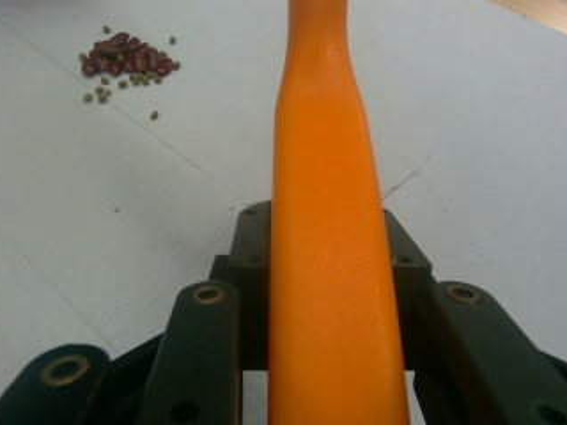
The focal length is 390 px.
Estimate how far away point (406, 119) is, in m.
0.25
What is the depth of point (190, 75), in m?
0.26
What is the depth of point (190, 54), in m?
0.27
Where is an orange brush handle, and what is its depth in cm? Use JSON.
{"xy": [337, 358], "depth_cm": 6.5}
